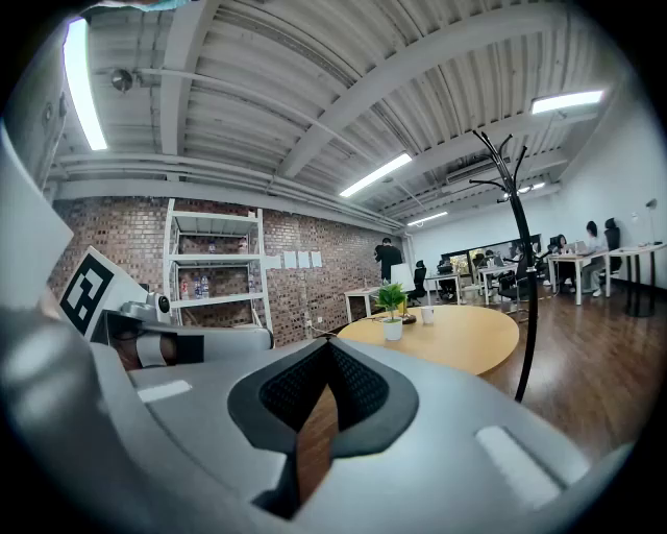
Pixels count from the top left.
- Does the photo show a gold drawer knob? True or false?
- false
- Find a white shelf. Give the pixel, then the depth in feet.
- <215, 258>, 4.6 ft
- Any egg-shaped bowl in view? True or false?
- false
